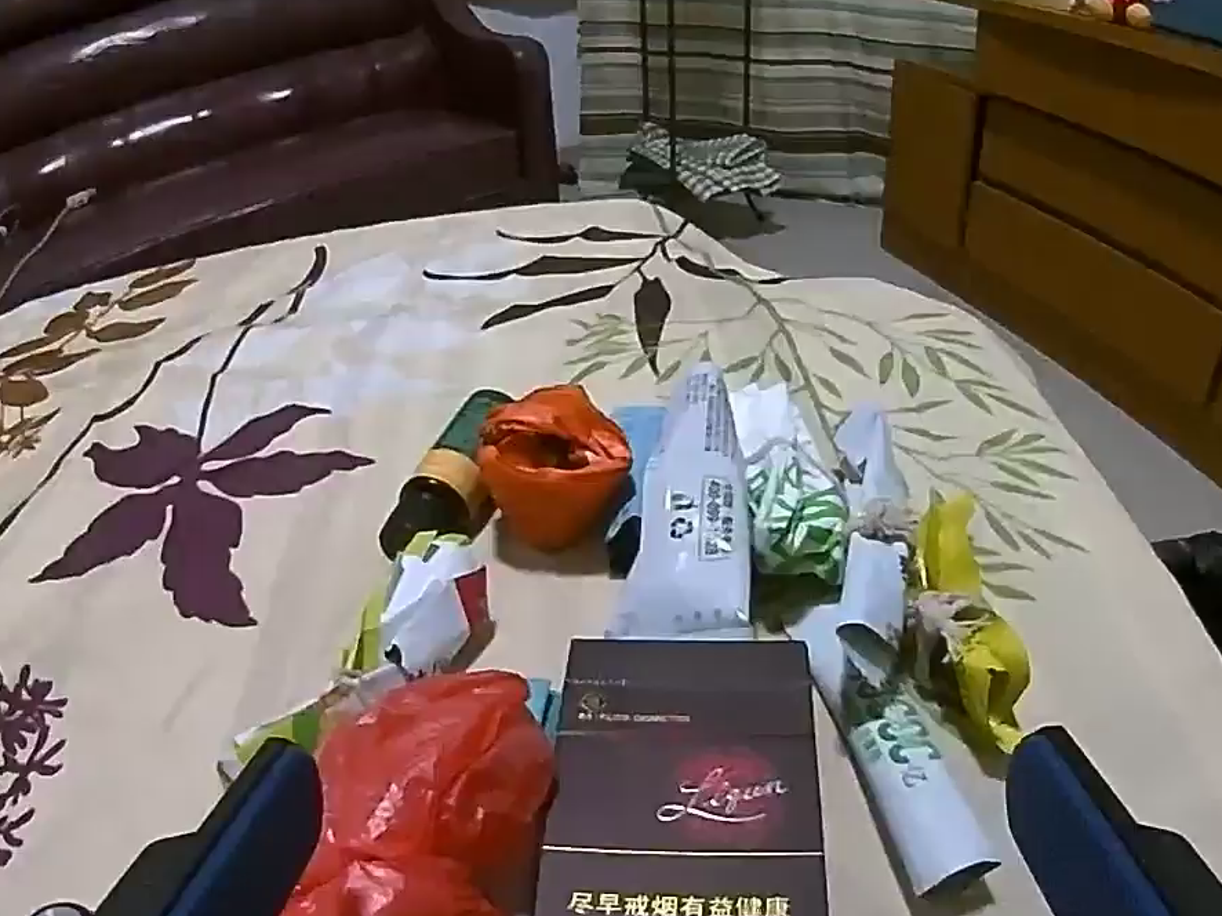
[request] Which horizontal direction in the frame leads the orange bag at pixel x=552, y=453 to the yellow wrapper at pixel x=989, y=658?
[reply] Right
[request] The yellow wrapper is the goal: which vertical direction on screen gets the orange bag at pixel x=552, y=453 there?
[reply] Down
[request] Would a finger opening of 30 mm be wide enough for the orange bag at pixel x=552, y=453? Reply YES or NO.
[reply] NO
